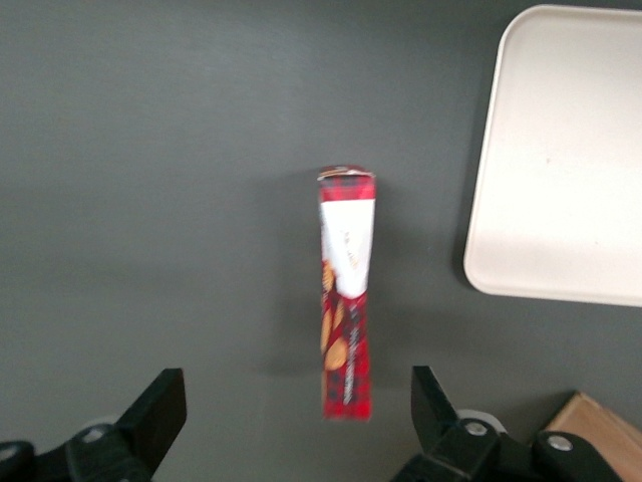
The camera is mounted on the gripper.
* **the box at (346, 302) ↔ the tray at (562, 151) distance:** 26cm
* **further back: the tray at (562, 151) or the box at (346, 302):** the tray
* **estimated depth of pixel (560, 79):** 36cm
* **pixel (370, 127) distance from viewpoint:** 38cm
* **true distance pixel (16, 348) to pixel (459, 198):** 52cm
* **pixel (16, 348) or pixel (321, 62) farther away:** pixel (16, 348)
